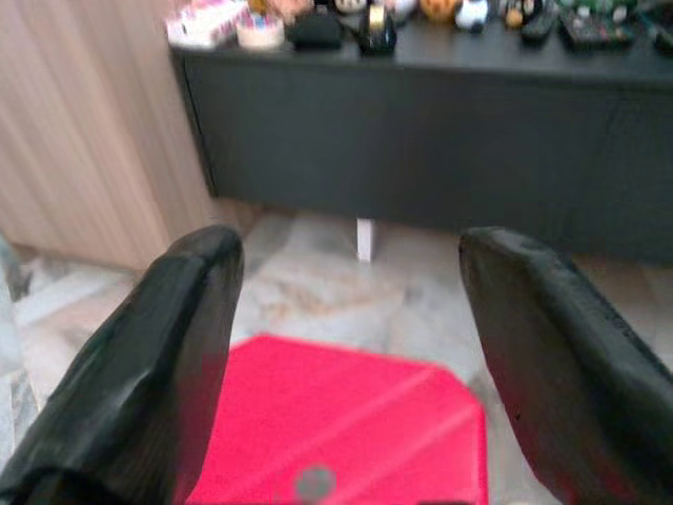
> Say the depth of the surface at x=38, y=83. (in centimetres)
I'd say 73.8 centimetres.
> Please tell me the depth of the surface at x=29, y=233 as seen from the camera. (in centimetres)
106.4 centimetres from the camera.
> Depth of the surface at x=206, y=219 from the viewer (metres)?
Somewhere near 1.019 metres.
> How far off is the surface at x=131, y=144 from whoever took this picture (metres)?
Roughly 0.769 metres from the viewpoint.
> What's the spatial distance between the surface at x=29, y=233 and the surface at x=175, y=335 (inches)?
Straight line: 49.2 inches.
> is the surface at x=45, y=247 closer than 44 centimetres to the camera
No
